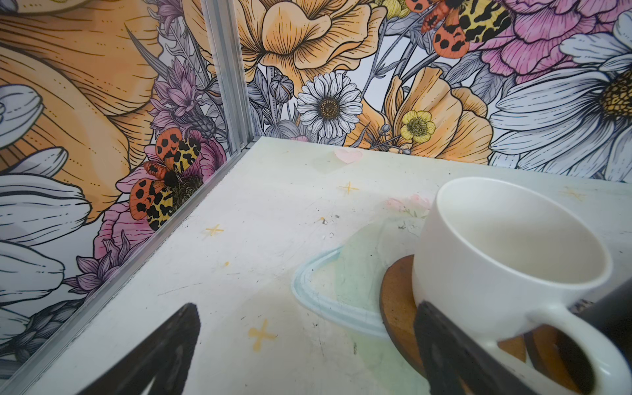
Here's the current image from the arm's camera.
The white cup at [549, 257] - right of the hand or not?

Yes.

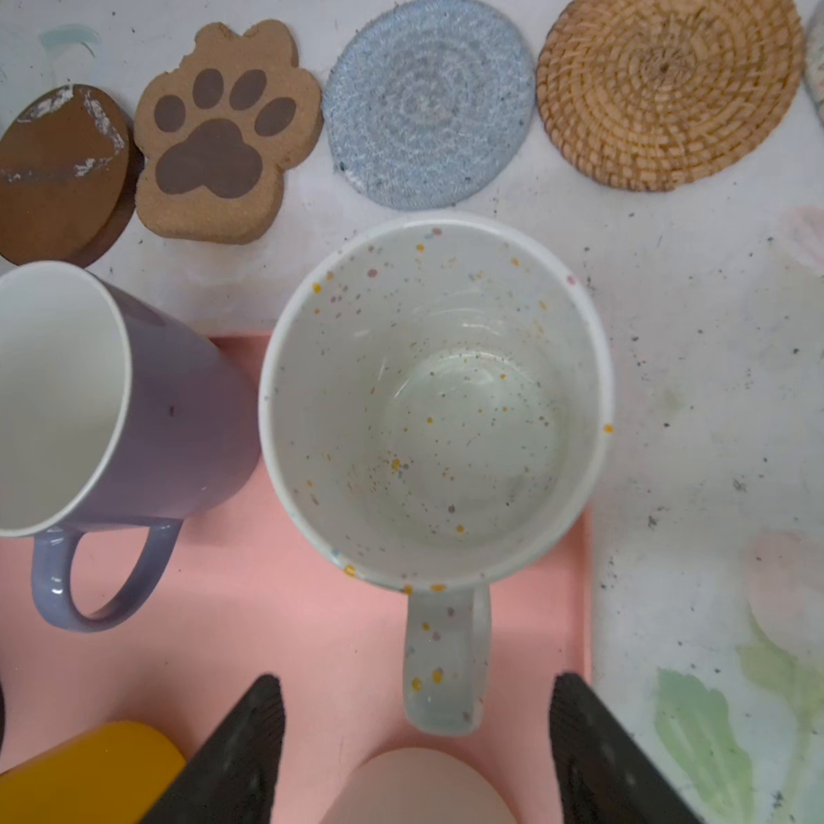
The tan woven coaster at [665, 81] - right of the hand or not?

Yes.

